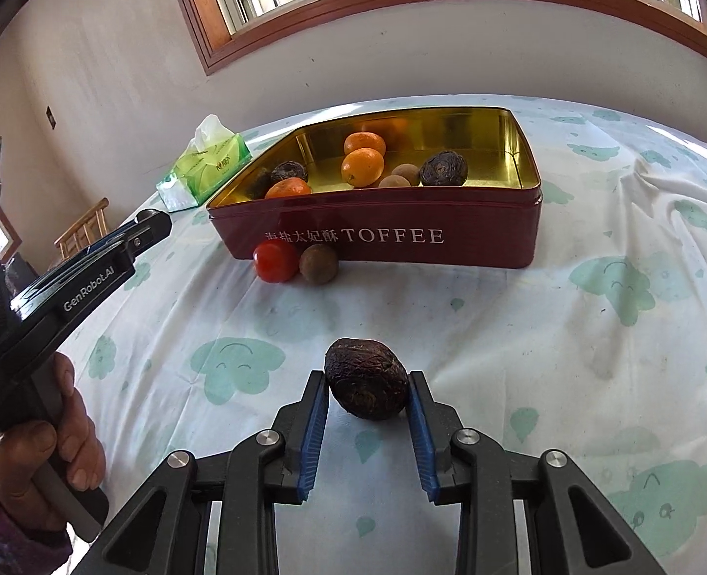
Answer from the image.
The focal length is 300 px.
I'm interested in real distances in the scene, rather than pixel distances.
line length point (x=579, y=150) to point (x=423, y=223):
262 mm
measured distance point (x=136, y=321) to point (x=150, y=235):
121 mm
point (x=136, y=321) camera distance:
228 mm
range to point (x=579, y=150):
243 mm
point (x=264, y=115) observed depth:
767 mm
